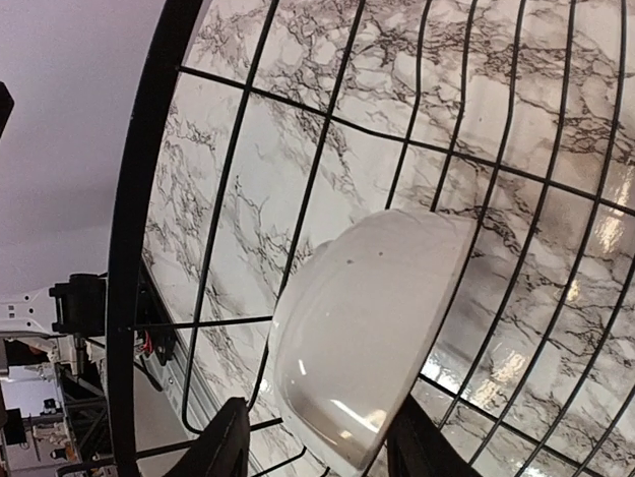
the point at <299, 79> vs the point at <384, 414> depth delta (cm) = 20
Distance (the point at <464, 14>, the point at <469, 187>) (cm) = 11
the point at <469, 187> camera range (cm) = 18
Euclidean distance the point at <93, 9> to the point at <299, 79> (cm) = 39
